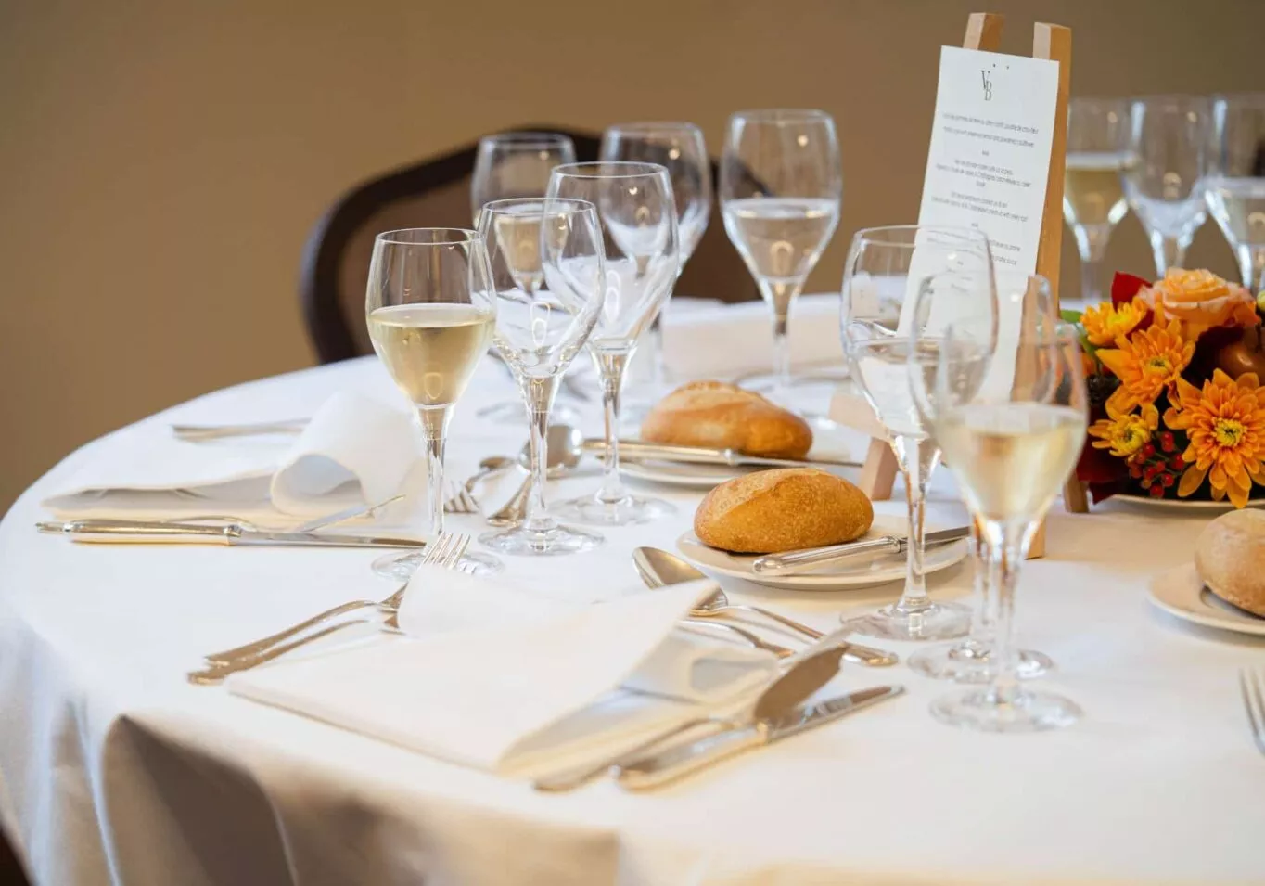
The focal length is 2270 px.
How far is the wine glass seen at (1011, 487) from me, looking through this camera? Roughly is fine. 1.0 m
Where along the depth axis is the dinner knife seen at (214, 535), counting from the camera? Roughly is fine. 1.3 m
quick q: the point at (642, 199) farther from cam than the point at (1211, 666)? yes
